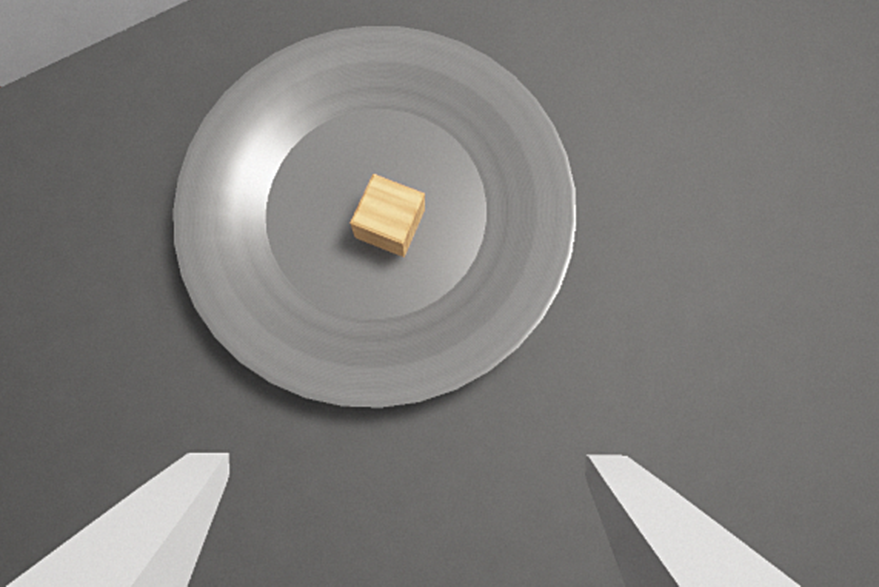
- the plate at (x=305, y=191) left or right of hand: left
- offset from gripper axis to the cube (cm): left: 1.1 and up: 0.4
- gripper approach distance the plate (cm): 28.8
